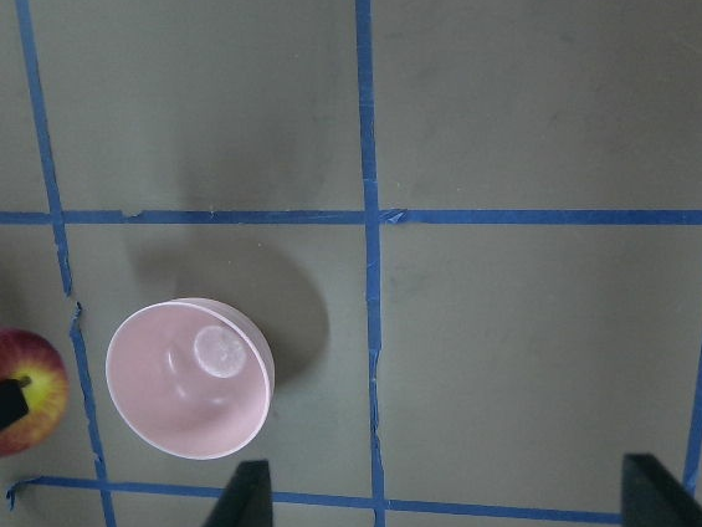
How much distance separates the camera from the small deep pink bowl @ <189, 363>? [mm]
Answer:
461 millimeters.
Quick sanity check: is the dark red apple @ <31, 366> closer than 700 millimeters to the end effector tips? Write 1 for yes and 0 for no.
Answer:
1
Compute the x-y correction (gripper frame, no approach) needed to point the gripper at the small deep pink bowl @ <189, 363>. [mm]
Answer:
Left 183 millimeters, down 54 millimeters.
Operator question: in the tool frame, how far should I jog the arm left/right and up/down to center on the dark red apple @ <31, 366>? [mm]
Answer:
Left 239 millimeters, down 25 millimeters.
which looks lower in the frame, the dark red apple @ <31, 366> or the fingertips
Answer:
The fingertips.
